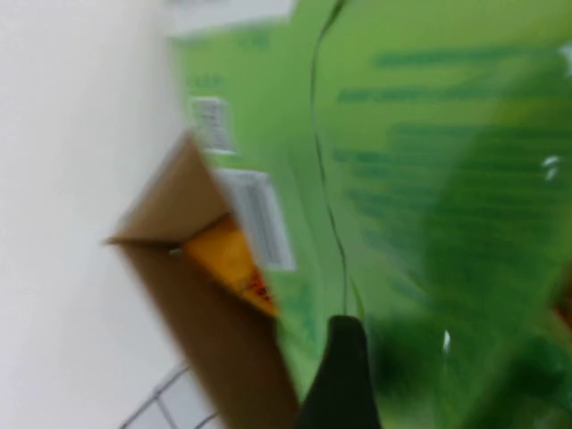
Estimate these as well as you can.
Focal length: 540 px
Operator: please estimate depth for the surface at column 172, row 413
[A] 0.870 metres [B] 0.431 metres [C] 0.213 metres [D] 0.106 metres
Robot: [B]
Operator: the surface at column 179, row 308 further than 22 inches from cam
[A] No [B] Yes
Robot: [A]
